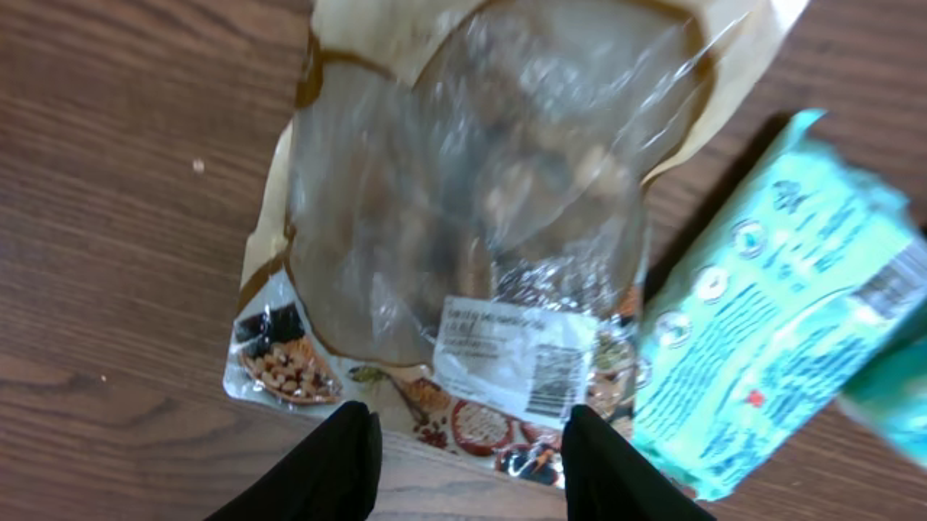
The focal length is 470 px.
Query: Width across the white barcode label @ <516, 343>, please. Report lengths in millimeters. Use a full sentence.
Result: The span of the white barcode label @ <516, 343> from edge to edge is 29 mm.
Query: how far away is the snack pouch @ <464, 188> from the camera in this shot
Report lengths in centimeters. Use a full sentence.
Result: The distance from the camera to the snack pouch @ <464, 188> is 12.5 cm.
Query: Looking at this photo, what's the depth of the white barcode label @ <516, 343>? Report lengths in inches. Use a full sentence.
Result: The white barcode label @ <516, 343> appears at a camera distance of 5.0 in.
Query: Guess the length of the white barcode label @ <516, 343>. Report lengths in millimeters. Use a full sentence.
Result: In real life, the white barcode label @ <516, 343> is about 42 mm long.
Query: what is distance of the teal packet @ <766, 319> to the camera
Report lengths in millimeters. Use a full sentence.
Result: From where the picture was taken, the teal packet @ <766, 319> is about 156 mm away.
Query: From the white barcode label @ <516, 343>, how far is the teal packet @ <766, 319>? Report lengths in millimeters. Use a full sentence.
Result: The distance separating the white barcode label @ <516, 343> and the teal packet @ <766, 319> is roughly 92 mm.
